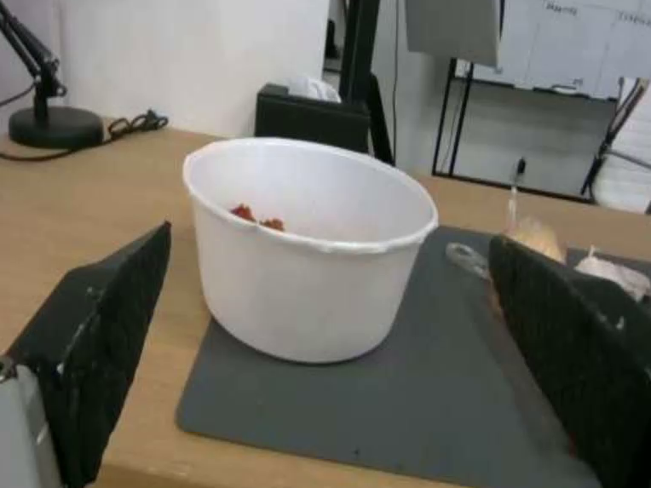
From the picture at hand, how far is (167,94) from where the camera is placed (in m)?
0.831

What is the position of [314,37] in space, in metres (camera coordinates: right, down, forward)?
(-0.022, -0.301, 0.804)

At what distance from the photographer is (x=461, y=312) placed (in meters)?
0.441

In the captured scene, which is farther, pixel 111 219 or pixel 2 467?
pixel 111 219

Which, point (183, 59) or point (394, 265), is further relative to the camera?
point (183, 59)

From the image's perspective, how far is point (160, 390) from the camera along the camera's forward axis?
0.940 feet

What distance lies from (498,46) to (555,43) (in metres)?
1.212

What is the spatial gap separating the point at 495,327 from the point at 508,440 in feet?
0.439

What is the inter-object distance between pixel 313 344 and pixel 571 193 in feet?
10.965

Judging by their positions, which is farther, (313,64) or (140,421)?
(313,64)

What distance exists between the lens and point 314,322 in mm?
309

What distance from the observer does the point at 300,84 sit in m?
0.769

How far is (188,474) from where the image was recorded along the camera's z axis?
0.241 metres

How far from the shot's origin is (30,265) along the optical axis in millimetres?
378

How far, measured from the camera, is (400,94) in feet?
9.553

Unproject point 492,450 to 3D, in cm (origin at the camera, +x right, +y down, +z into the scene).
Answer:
(11.6, 10.9, 29.7)

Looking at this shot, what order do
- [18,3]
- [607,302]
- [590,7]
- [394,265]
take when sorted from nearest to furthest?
[607,302] → [394,265] → [18,3] → [590,7]

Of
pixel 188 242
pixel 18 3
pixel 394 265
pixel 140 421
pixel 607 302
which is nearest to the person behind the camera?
pixel 607 302

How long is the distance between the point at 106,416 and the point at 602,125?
354.4 centimetres

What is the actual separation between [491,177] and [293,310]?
3.065 meters

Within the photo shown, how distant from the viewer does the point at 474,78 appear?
2721 mm

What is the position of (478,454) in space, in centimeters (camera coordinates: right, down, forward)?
(10.5, 10.9, 29.2)

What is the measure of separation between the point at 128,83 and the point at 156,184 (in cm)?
33.7
